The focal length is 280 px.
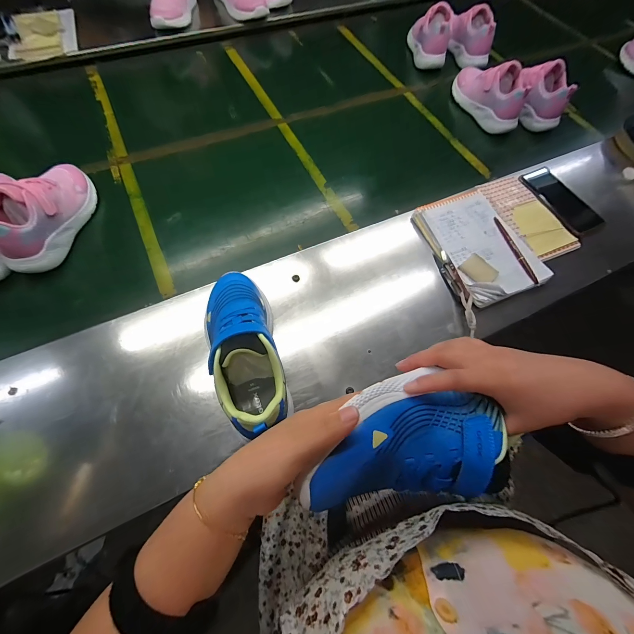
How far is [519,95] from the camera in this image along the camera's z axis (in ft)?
1.94

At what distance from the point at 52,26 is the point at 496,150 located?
1157 millimetres

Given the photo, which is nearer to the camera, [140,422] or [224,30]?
[140,422]

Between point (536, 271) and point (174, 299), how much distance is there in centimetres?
59.0

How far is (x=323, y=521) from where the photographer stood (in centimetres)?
37.1

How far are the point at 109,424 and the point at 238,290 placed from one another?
24.1 centimetres

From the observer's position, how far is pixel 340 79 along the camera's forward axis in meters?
0.81

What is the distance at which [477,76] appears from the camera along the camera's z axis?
2.157 ft

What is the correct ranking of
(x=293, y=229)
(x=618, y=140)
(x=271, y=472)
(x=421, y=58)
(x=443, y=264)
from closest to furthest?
(x=271, y=472)
(x=443, y=264)
(x=293, y=229)
(x=618, y=140)
(x=421, y=58)

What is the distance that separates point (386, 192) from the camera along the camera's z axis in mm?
850

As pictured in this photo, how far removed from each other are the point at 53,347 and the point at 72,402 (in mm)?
84

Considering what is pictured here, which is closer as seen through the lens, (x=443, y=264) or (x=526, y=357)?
(x=526, y=357)

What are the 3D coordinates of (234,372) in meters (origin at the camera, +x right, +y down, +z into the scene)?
(-0.100, 0.068, 0.338)

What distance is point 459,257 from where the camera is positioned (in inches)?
18.77

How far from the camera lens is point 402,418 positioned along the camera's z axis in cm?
23.6

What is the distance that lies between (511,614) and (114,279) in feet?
2.10

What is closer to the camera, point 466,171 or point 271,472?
point 271,472

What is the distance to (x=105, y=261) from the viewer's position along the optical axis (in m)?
0.51

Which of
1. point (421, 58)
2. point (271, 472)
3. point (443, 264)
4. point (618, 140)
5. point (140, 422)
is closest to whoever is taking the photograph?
point (271, 472)

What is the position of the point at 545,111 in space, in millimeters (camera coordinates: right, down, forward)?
(521, -469, 635)

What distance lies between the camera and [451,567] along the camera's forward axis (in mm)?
205

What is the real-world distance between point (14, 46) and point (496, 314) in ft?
4.10

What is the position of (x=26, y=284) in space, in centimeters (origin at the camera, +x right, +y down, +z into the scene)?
(-48.2, -5.4, 46.2)
